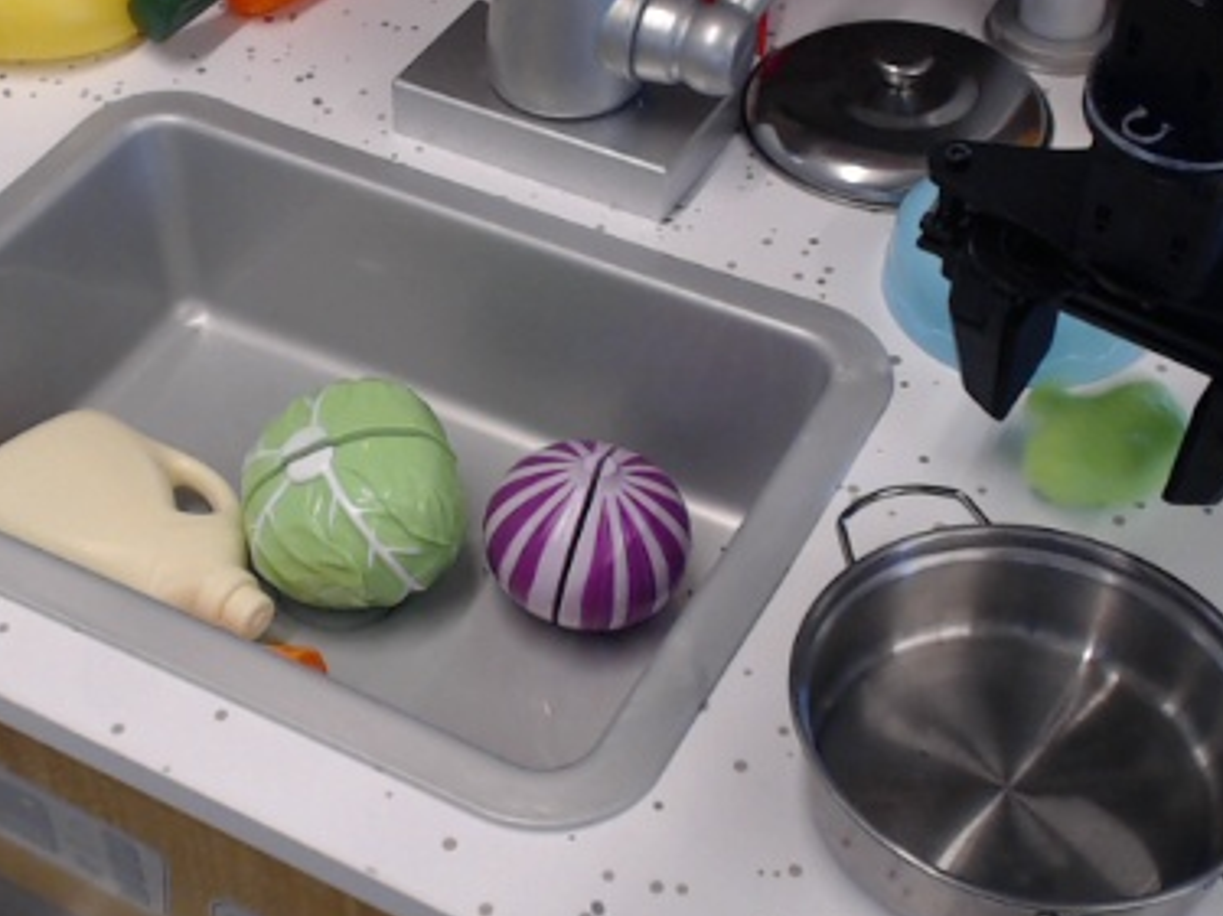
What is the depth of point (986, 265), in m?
0.433
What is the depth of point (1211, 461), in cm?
43.3
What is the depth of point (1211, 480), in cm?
43.8
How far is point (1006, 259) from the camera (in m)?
0.433
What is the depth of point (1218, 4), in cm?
34.3
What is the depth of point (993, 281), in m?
0.432
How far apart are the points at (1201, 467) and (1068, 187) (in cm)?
7.0
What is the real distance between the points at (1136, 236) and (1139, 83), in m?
0.038
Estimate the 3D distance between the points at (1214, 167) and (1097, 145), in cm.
2.8
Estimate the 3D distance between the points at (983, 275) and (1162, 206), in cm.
5.2
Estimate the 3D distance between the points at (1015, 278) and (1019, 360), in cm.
4.2
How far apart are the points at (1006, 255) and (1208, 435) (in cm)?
5.8
